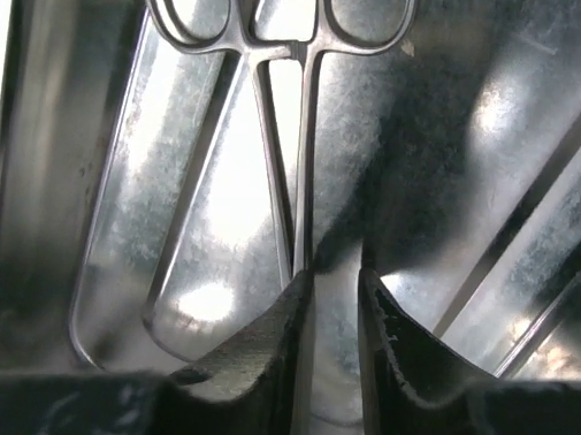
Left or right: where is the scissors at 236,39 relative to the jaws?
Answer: Left!
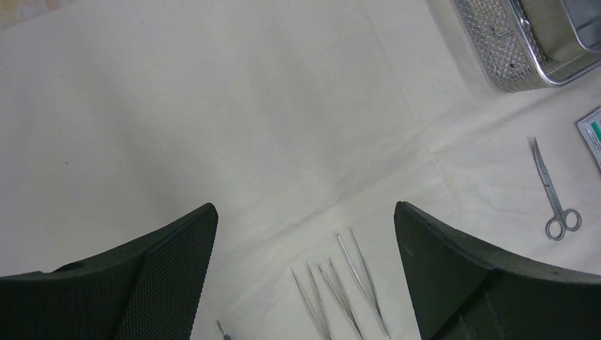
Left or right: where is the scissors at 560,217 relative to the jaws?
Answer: Right!
